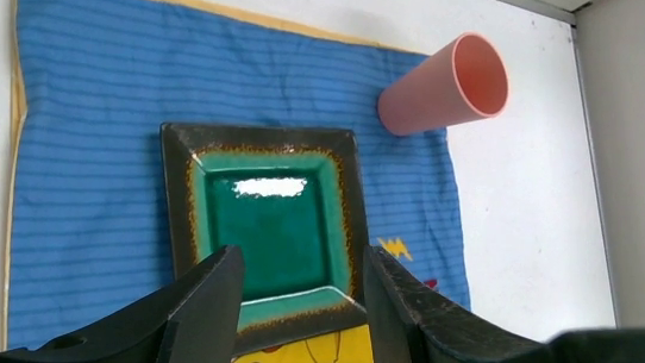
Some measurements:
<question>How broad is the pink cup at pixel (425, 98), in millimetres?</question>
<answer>74</answer>
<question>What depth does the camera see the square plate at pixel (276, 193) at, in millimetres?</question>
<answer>457</answer>
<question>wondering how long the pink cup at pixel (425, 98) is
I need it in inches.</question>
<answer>5.4</answer>
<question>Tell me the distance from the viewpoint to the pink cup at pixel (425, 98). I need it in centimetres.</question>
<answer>47.9</answer>
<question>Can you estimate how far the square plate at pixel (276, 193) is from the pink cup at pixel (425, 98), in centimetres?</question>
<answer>18.2</answer>
